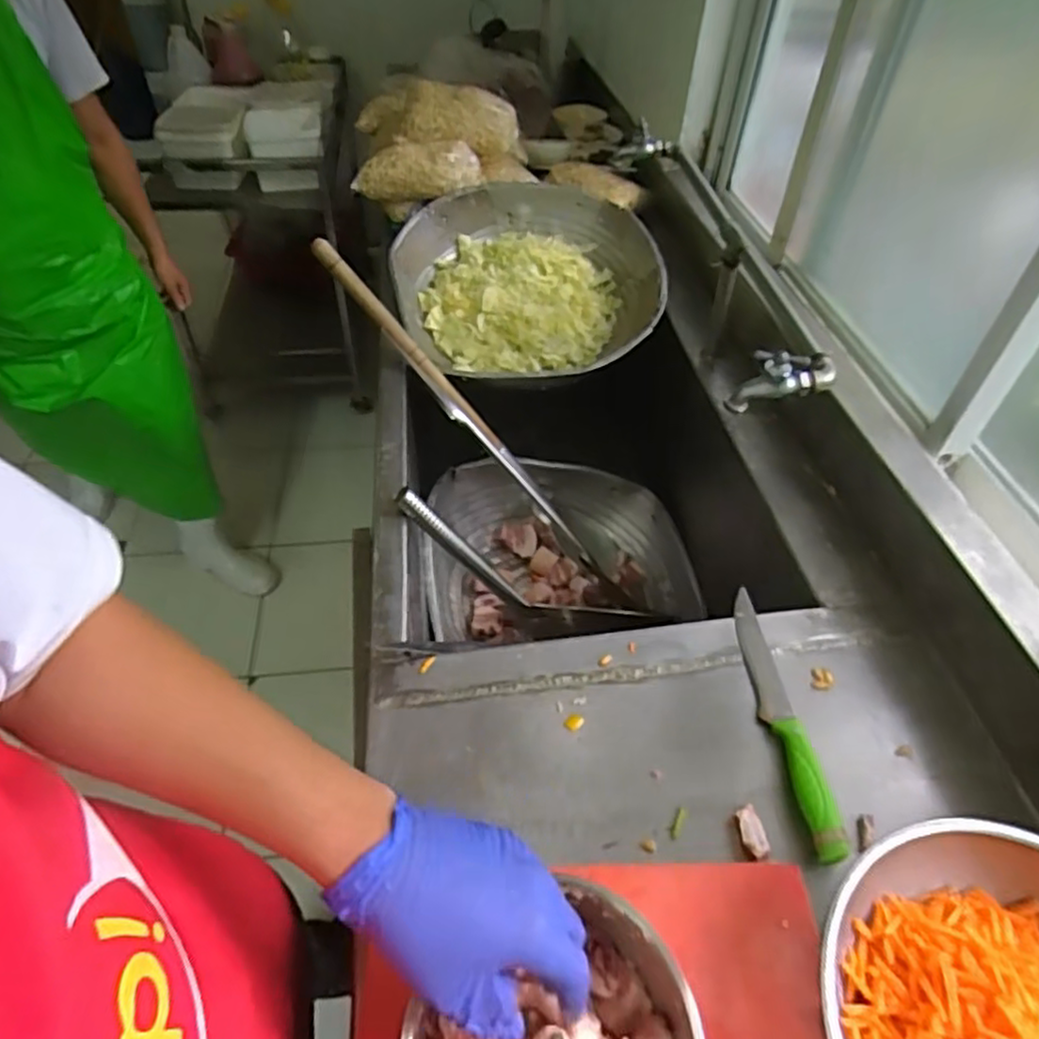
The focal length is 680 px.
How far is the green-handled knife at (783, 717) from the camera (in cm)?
66.3
